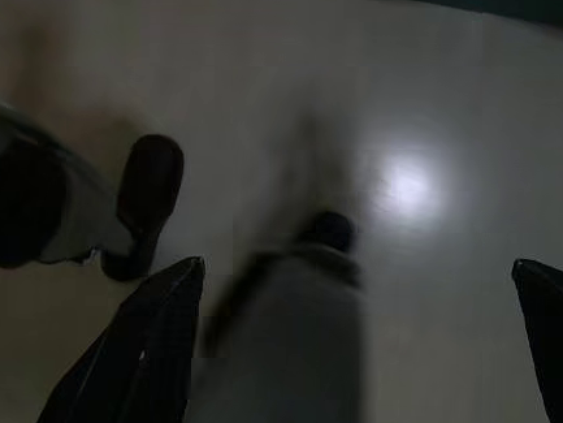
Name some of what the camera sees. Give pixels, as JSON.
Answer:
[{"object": "floor", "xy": [486, 96]}]

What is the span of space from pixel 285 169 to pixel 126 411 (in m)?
0.606

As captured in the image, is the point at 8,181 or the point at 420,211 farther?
the point at 420,211

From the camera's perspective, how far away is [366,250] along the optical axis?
663 mm

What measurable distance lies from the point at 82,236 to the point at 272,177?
0.310 metres

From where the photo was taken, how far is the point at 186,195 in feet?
2.250

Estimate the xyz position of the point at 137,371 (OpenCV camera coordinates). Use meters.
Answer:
(-0.020, 0.023, 0.077)

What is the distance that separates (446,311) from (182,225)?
35.2 centimetres

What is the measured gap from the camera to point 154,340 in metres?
0.083

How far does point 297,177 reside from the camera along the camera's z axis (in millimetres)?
671

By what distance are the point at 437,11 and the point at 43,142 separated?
1.614ft

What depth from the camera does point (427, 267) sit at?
65.5cm

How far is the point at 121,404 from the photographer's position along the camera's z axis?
0.072m

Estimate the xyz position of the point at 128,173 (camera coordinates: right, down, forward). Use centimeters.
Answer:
(-17.9, -4.4, 63.1)

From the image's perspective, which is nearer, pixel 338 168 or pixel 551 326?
pixel 551 326

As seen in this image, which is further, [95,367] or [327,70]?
[327,70]

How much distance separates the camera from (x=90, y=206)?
406 mm

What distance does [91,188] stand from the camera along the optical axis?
409 mm
